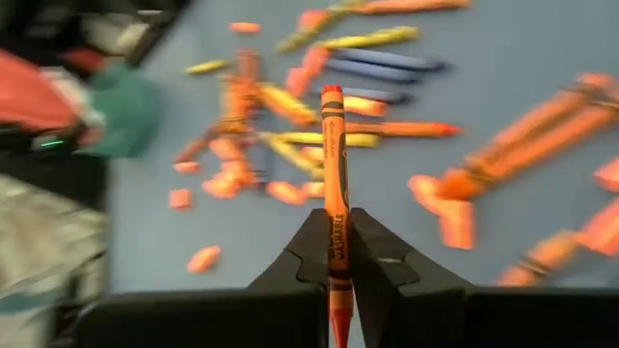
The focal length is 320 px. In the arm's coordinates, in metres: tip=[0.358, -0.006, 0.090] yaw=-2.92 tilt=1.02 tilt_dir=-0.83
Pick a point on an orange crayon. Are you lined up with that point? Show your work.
Orange crayon: at (335, 193)
Where the gripper would land if it went straight down: (429, 265)
Offset right in the image ≈ 0.007 m (as if seen from straight overhead; perspective puts the point's pixel left of the landing spot)
Offset up in the image ≈ 0.007 m
Image right, in the arm's axes = (cos(yaw), sin(yaw)) = (cos(-2.92), sin(-2.92)) = (-0.976, -0.220)
Image up, in the arm's axes = (-sin(yaw), cos(yaw)) = (0.220, -0.976)
Move = offset right × image right + offset up × image up = 0.007 × (-0.976, -0.220) + 0.007 × (0.220, -0.976) = (-0.005, -0.008) m
New position = tip + move = (0.358, -0.006) + (-0.005, -0.008) = (0.353, -0.014) m
Length of the move = √((-0.005)² + (-0.008)²) = 0.009 m
Lined up (within 0.02 m)? 0.009 < 0.02, so yes
